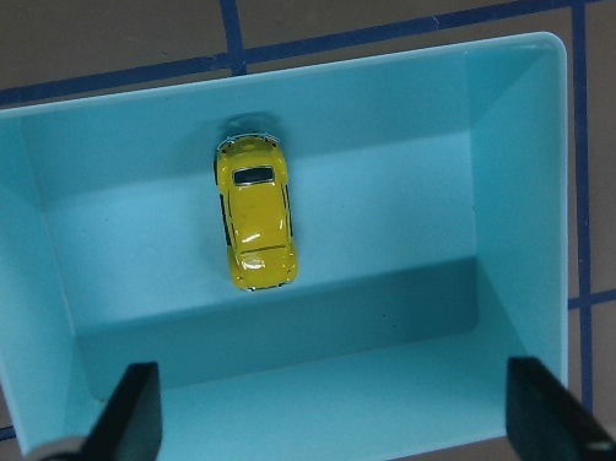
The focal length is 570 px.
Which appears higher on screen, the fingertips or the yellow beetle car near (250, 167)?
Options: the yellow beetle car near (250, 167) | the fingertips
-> the yellow beetle car near (250, 167)
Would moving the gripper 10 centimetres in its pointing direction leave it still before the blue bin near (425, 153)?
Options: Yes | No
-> Yes
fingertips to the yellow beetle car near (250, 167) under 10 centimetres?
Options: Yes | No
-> No
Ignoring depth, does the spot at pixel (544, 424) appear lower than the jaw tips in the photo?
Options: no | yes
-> yes
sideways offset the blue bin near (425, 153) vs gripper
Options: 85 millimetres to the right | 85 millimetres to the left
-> 85 millimetres to the right
